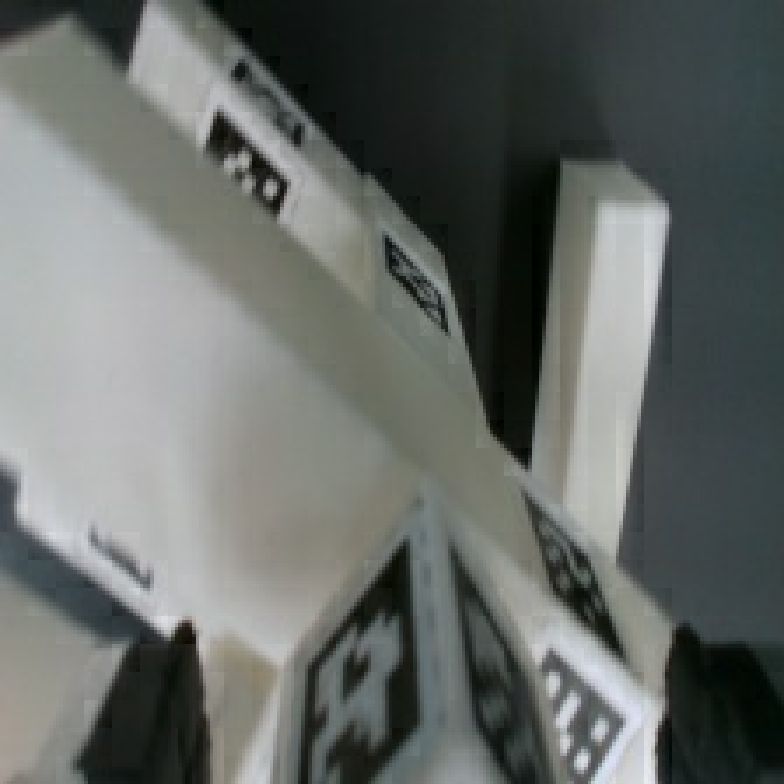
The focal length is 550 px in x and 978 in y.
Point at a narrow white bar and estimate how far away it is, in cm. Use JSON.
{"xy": [603, 334], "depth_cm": 16.1}
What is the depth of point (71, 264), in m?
0.074
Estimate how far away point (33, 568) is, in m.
0.200
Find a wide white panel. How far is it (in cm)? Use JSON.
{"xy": [211, 386], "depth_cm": 8.0}
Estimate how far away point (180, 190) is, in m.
0.084
